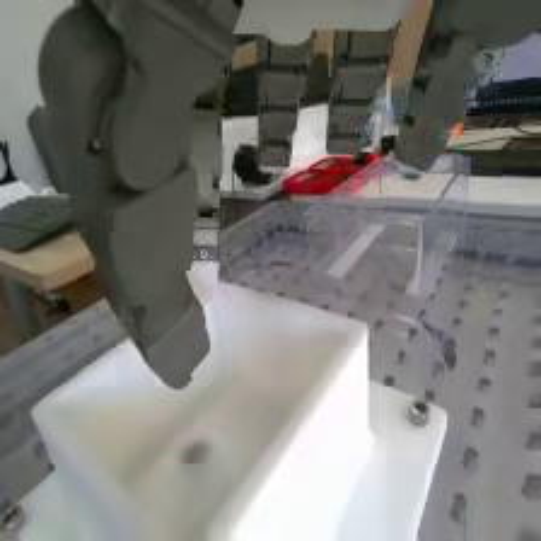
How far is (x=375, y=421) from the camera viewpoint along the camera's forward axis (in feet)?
0.581

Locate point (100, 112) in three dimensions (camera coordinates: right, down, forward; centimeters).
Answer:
(-3.3, -2.2, 6.1)

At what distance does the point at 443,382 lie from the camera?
0.667 ft

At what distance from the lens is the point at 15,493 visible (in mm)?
183

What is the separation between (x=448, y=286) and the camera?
28.9 cm

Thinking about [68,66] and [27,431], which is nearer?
[68,66]

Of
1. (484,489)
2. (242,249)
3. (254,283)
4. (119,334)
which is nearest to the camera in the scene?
(484,489)

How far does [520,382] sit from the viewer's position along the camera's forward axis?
7.70 inches

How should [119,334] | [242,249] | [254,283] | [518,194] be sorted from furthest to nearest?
[518,194] > [242,249] > [254,283] > [119,334]

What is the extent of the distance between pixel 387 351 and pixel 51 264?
0.735m

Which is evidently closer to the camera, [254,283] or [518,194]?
[254,283]

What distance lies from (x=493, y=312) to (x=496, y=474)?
0.409 feet

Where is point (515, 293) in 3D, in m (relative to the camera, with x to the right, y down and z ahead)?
(0.196, 0.015, 0.267)

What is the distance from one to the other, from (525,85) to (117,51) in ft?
3.548

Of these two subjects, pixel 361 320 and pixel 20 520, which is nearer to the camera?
pixel 20 520

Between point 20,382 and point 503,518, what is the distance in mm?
330

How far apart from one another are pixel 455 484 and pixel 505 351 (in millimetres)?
99

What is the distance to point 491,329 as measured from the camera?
23.6cm

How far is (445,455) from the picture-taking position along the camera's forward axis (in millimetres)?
166

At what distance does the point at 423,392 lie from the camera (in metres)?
0.199

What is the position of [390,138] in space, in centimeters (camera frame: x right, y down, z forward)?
(37.7, -31.9, 107.1)

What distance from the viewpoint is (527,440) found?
0.546 feet

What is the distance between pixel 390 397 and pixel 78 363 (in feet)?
0.818
